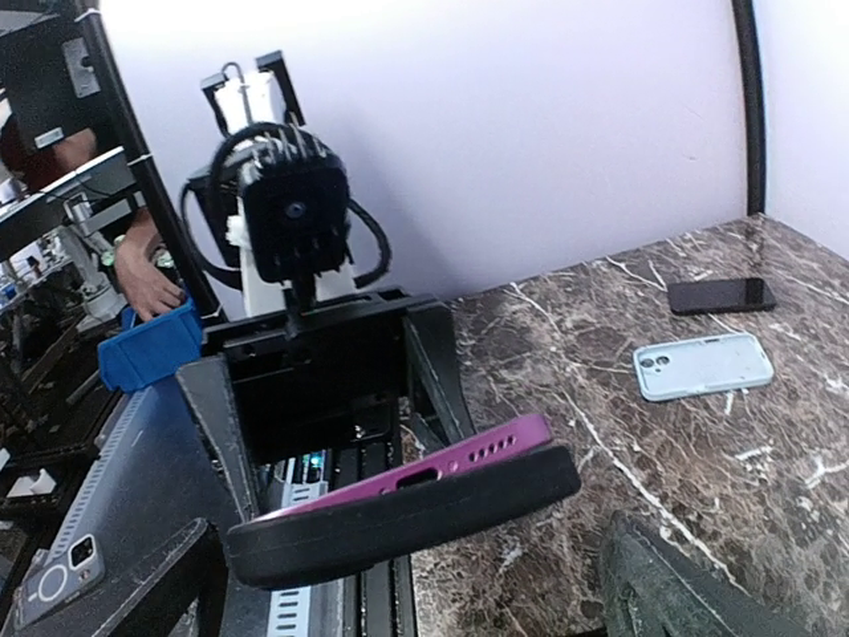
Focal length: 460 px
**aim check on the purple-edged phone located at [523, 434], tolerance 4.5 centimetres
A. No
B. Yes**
B. Yes

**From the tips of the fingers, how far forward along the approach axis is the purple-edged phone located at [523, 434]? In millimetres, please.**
16 millimetres

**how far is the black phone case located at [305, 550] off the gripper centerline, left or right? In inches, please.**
left 0.7 inches

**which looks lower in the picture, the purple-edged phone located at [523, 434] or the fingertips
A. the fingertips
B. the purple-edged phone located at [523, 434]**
A. the fingertips

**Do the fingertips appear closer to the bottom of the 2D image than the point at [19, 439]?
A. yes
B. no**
A. yes

